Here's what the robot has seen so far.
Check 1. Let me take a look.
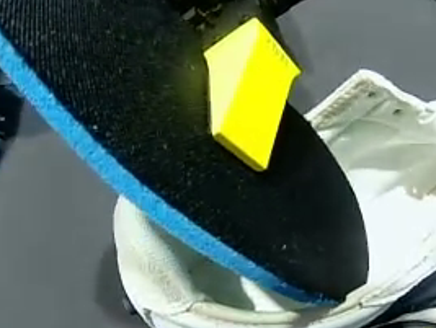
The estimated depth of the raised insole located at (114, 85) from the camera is 6.3 centimeters.
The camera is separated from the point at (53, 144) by 34.8 centimeters.
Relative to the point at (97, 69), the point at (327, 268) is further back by 3.7 centimeters.
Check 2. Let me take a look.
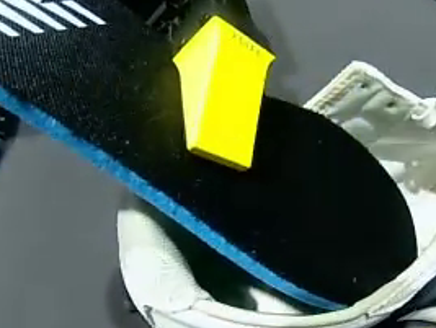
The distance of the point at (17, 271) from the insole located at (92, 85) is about 25.7 centimeters.
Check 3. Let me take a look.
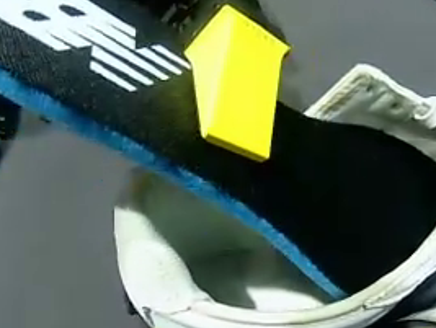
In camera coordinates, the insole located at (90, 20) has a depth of 8.1 centimeters.
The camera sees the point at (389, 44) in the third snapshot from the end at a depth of 34.0 centimeters.
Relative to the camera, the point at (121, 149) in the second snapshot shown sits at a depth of 7.6 centimeters.
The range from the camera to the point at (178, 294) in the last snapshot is 11.4 centimeters.
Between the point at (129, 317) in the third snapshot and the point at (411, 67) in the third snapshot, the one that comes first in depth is the point at (129, 317) in the third snapshot.
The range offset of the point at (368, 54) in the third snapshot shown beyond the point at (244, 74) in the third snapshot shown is 24.5 centimeters.
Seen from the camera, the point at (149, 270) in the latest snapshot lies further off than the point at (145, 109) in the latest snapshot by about 3.9 centimeters.
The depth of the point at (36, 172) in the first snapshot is 32.8 centimeters.
